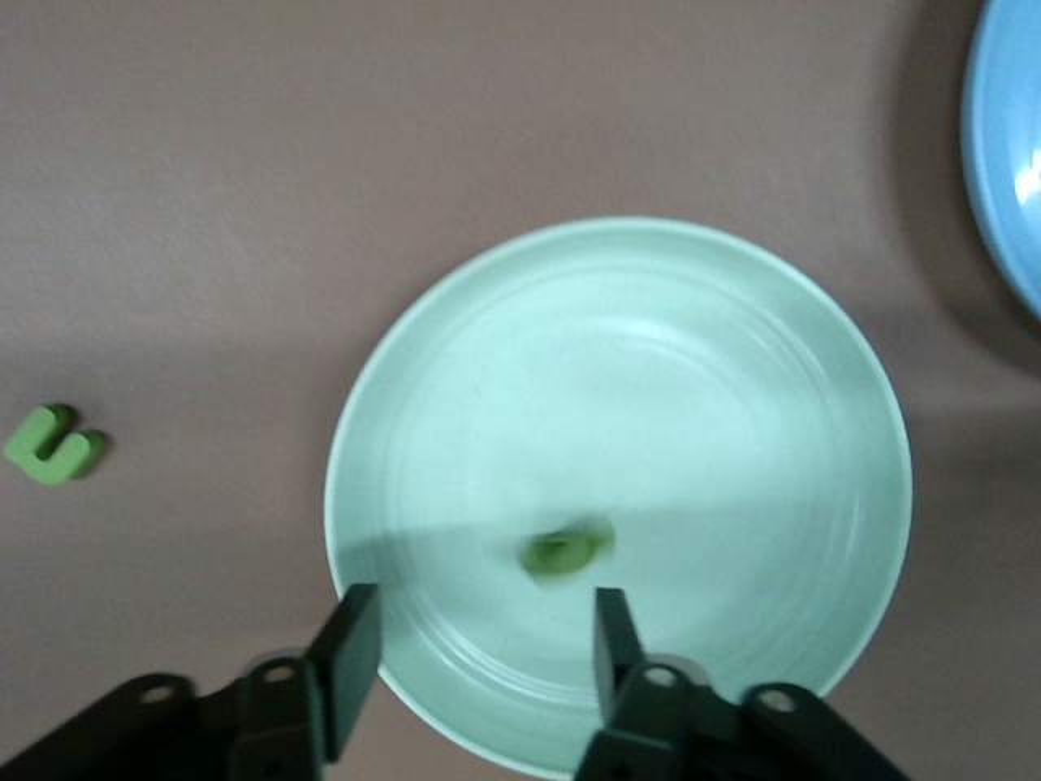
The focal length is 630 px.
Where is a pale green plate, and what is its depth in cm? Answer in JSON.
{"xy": [648, 378], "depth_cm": 22.3}
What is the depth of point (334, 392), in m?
0.23
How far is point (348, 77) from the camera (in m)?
0.21
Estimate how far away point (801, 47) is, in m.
0.21
